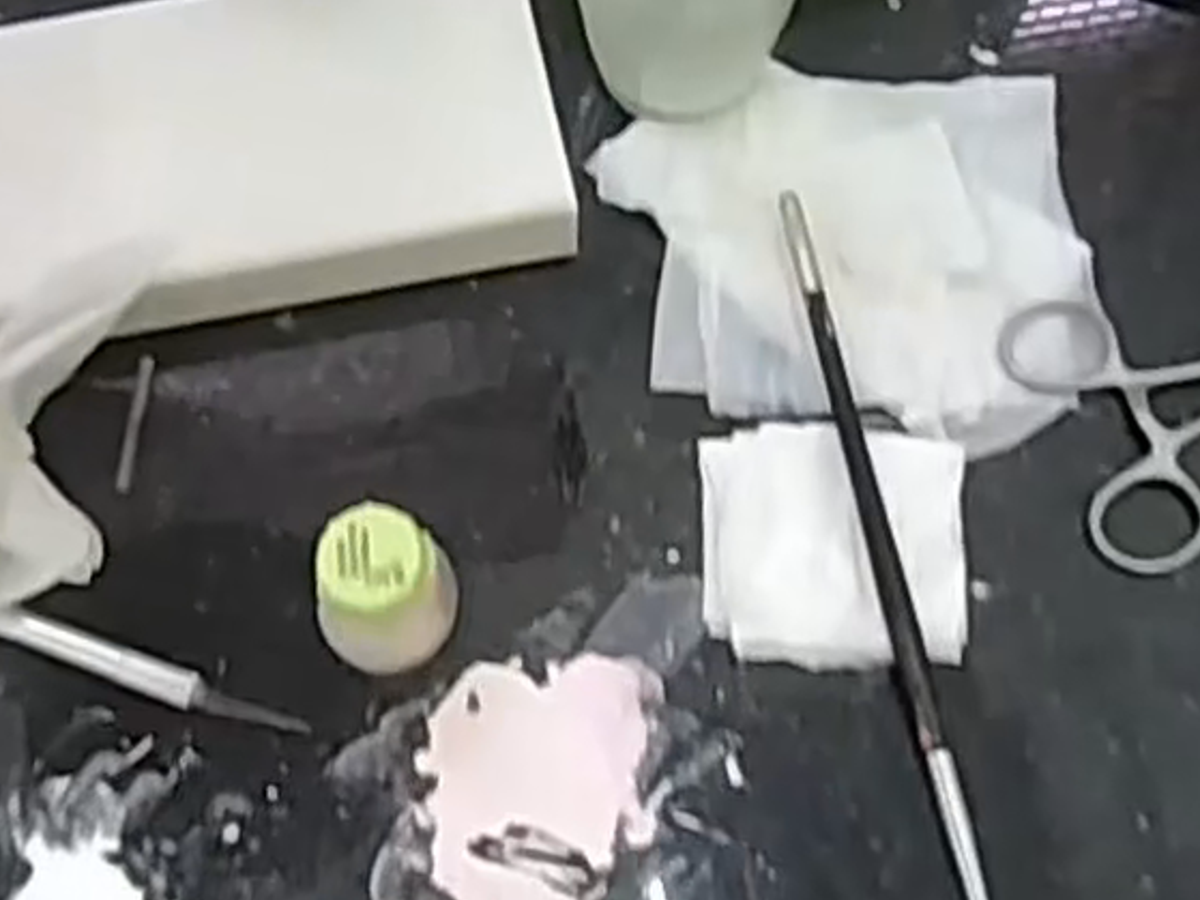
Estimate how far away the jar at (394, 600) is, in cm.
34.3
